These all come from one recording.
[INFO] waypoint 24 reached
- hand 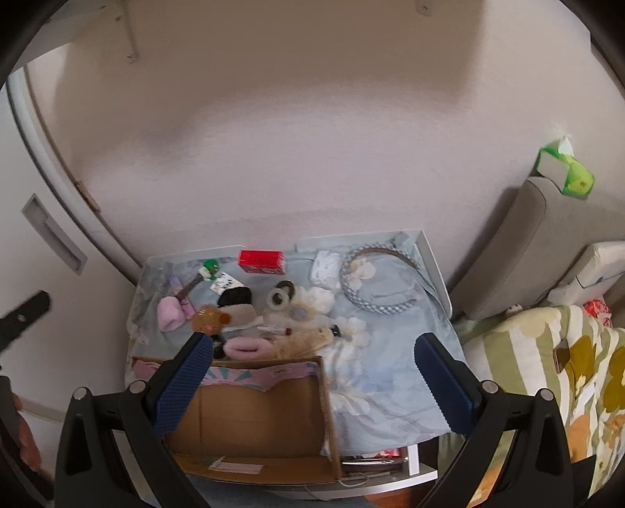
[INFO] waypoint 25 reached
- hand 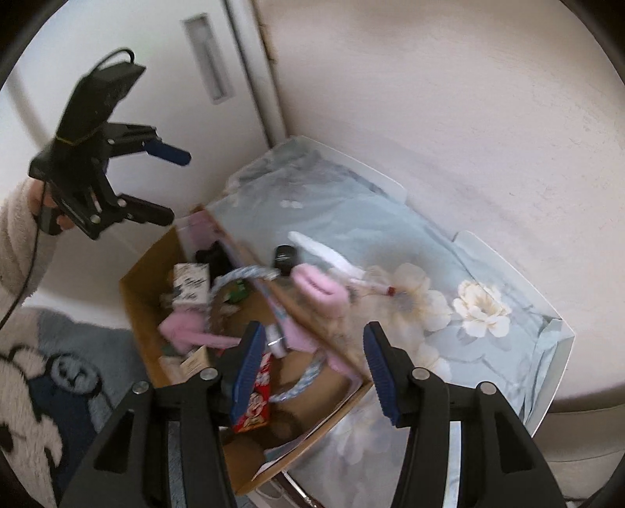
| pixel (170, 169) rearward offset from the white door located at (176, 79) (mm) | 107 |
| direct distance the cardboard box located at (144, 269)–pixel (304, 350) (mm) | 250 |
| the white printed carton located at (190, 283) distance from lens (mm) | 282 |
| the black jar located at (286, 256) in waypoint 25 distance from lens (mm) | 327 |
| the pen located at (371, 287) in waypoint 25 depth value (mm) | 302 |
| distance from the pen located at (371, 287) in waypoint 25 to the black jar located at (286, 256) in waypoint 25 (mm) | 122 |
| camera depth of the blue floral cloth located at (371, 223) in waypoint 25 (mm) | 357 |
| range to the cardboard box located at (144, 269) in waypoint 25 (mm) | 285 |
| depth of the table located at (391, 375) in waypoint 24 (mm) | 330 |
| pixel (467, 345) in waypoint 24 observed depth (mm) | 503 |
